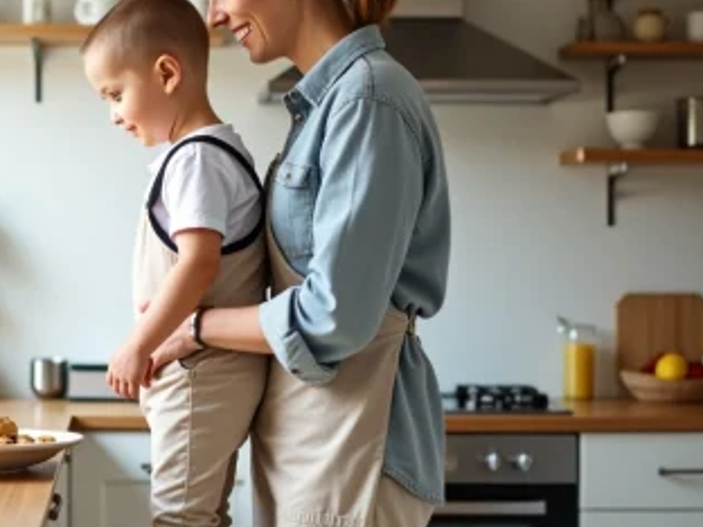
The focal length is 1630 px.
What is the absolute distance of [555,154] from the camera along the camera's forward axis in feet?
14.0

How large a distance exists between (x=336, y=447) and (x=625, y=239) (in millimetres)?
2496

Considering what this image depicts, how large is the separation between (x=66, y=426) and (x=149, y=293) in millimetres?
1297

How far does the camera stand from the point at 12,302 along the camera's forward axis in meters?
4.12

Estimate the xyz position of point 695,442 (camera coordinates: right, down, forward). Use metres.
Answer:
(0.76, 0.40, 3.69)

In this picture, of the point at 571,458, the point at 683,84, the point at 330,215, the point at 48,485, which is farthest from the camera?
the point at 683,84

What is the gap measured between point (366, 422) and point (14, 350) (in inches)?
93.1

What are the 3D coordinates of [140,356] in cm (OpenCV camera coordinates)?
(-26, 12, 203)

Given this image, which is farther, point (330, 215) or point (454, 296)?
point (454, 296)

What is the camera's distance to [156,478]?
2083 millimetres

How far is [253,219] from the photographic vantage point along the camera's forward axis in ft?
6.91

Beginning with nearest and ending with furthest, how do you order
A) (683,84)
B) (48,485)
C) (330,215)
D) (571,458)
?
1. (330,215)
2. (48,485)
3. (571,458)
4. (683,84)

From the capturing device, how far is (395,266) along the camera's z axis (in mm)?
1864

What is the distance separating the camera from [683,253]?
430 centimetres

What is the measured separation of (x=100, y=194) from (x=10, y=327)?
0.41 metres

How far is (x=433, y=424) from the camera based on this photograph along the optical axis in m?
2.00

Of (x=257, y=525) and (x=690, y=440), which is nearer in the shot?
(x=257, y=525)

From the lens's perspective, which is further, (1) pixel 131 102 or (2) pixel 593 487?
(2) pixel 593 487

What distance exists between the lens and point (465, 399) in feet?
13.0

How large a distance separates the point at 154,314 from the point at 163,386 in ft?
0.33

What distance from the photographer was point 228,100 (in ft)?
13.6

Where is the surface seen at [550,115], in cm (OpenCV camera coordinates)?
(51, -38, 425)

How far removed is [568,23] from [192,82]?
2212 mm
